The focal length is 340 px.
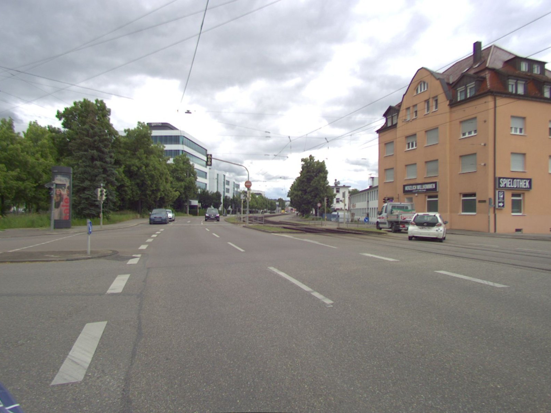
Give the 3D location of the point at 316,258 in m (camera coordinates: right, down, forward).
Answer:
(1.03, 1.28, 8.67)

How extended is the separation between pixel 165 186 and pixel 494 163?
5197 cm

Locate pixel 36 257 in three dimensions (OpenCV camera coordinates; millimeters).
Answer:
(-6699, 1399, 9289)

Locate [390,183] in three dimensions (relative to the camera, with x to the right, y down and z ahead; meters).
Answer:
(13.74, -2.66, 42.30)

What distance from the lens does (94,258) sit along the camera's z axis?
9.23 metres

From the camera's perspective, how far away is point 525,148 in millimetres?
31759

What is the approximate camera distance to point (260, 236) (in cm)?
1569

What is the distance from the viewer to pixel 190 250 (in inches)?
415

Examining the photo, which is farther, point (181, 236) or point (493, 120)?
point (493, 120)

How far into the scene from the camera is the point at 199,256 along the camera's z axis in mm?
9315

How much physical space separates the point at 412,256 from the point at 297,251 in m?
3.14

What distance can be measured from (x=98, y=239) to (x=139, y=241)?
3.59 metres

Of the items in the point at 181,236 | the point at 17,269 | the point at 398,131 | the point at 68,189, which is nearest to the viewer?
the point at 17,269

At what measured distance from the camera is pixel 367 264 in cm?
786

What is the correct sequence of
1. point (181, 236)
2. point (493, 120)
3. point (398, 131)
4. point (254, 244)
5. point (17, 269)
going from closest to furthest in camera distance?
1. point (17, 269)
2. point (254, 244)
3. point (181, 236)
4. point (493, 120)
5. point (398, 131)

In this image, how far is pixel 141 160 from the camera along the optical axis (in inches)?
1860

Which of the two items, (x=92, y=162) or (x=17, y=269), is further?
(x=92, y=162)

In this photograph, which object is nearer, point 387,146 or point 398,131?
point 398,131

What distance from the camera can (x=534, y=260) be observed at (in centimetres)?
923

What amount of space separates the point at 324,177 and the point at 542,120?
41.5m

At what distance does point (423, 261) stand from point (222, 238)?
895cm

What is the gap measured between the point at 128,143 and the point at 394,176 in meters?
35.9

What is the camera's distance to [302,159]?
72.6 metres
